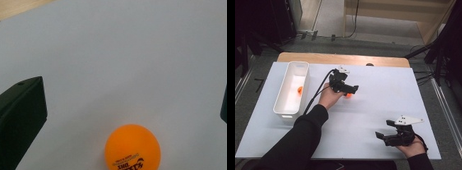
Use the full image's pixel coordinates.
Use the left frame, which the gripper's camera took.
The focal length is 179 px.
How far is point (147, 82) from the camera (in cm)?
18.6
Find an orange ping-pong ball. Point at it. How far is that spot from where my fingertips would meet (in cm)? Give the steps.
Where the fingertips would meet: pixel (130, 83), depth ≈ 11.2 cm
Orange ping-pong ball: pixel (132, 151), depth ≈ 11.2 cm
Forward = object depth - fingertip depth = 11.2 - 11.2 = 0.0 cm
Right of the fingertips ≈ 0.2 cm
Down from the fingertips ≈ 4.3 cm
Distance = sqrt(forward^2 + right^2 + down^2) = sqrt(0.0^2 + 0.2^2 + 4.3^2) = 4.3 cm
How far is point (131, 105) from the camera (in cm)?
17.1
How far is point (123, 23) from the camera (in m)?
0.23
